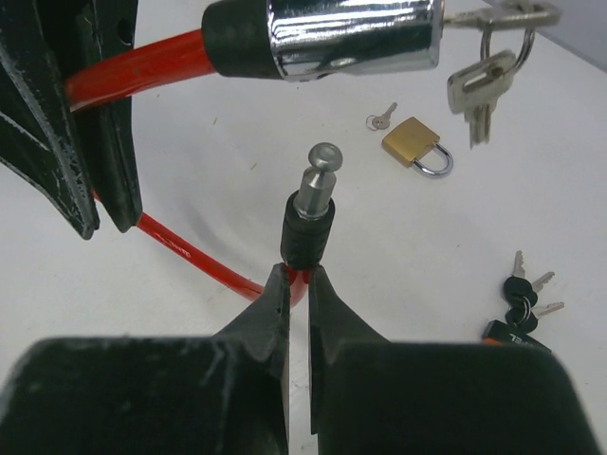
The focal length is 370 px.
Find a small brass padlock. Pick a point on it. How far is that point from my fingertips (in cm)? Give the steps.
Where the fingertips would meet: at (301, 273), depth ~ 14.9 cm
Small brass padlock: at (412, 139), depth ~ 38.1 cm
Ahead = object depth - fingertip depth = 38.1 - 14.9 = 23.2 cm
Right of the fingertips ~ 11.2 cm
Down from the fingertips ~ -11.1 cm
Straight-line distance = sqrt(ahead**2 + right**2 + down**2) = sqrt(23.2**2 + 11.2**2 + (-11.1)**2) = 28.1 cm
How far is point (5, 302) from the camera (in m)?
0.343
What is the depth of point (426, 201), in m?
0.368
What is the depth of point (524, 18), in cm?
8.6
